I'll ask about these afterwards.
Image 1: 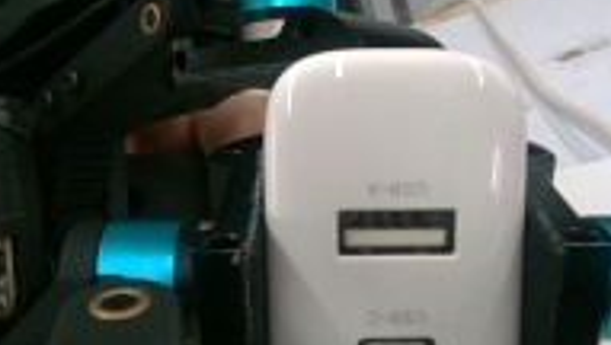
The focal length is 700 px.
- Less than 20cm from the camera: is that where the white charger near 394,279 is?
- Yes
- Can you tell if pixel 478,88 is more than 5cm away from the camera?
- Yes
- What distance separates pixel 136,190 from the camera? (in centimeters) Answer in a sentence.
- The depth of pixel 136,190 is 17.6cm.
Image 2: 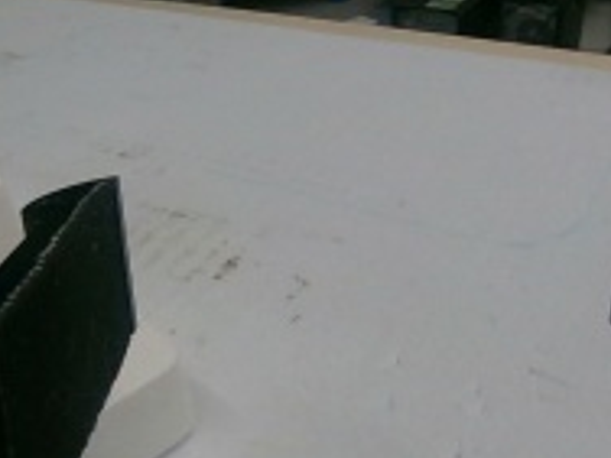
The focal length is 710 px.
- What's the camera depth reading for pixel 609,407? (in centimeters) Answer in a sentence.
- Pixel 609,407 has a depth from the camera of 21.0cm.
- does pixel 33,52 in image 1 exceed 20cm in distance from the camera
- No
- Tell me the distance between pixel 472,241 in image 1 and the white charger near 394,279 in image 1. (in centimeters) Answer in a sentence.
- A straight line from pixel 472,241 in image 1 to the white charger near 394,279 in image 1 would be 1.1cm long.
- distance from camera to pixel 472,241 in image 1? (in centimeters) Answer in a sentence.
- Pixel 472,241 in image 1 is at a depth of 9.2cm.
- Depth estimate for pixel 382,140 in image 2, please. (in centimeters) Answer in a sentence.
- Pixel 382,140 in image 2 appears at a camera distance of 36.8cm.
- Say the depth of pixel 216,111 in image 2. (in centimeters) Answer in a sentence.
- From where the picture was taken, pixel 216,111 in image 2 is about 41.5cm away.
